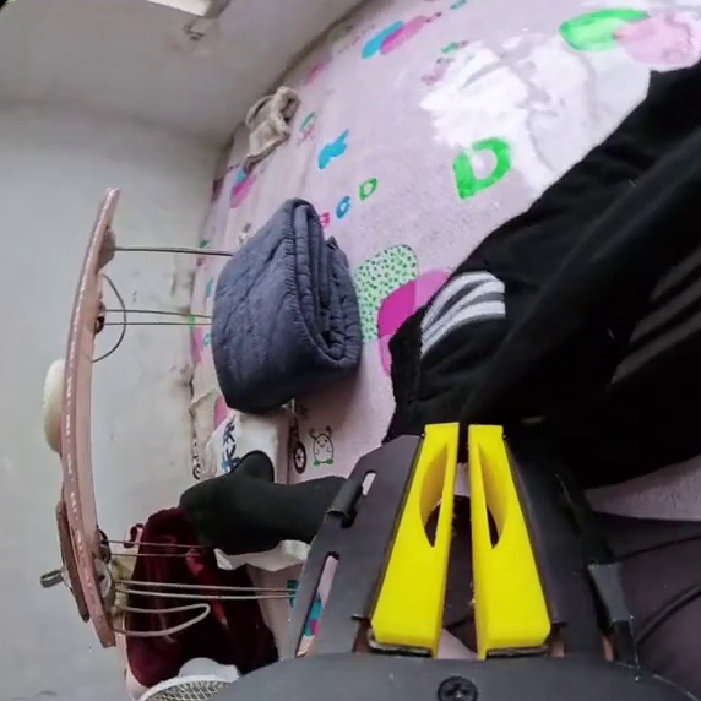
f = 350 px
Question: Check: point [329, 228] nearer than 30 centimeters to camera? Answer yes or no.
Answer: No.

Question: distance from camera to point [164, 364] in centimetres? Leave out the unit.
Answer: 132.2

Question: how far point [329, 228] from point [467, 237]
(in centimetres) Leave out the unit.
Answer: 35.1

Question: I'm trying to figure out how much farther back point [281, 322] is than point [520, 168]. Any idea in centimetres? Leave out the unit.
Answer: 11.0

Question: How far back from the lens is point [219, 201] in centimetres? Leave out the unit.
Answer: 152.3

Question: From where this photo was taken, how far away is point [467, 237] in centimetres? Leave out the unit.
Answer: 43.2

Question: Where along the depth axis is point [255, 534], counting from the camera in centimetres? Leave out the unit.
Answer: 43.3

